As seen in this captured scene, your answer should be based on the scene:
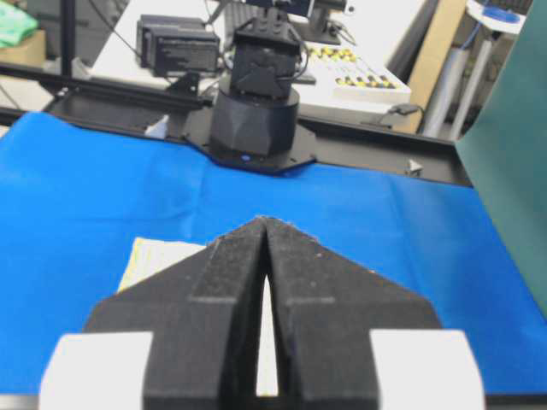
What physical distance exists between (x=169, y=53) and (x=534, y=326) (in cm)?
70.9

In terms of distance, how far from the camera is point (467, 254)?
62.6 centimetres

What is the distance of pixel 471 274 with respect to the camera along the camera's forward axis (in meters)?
0.594

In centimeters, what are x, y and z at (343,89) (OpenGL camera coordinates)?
(13.7, 23.1, -103.7)

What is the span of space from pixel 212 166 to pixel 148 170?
0.258 ft

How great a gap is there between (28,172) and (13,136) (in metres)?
0.087

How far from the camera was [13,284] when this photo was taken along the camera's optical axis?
0.464m

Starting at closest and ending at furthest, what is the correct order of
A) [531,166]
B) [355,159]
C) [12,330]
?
[12,330]
[531,166]
[355,159]

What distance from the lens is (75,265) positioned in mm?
495

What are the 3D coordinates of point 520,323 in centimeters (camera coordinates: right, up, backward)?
(24.3, -10.7, -54.0)

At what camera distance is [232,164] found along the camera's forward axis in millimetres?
672

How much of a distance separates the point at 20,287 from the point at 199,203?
21.1 centimetres

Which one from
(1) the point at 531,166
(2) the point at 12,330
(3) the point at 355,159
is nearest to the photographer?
(2) the point at 12,330

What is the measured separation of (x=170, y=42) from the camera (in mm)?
943

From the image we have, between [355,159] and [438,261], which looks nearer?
[438,261]

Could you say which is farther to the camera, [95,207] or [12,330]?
[95,207]

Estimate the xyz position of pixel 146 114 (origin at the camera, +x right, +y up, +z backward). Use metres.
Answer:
(-0.183, 0.147, -0.825)

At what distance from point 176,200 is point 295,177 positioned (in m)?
0.169

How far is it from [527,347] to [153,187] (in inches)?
16.31

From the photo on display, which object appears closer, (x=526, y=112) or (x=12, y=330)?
(x=12, y=330)

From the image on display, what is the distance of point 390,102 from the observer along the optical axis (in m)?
1.078

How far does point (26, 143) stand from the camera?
0.661m

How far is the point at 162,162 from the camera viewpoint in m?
0.676
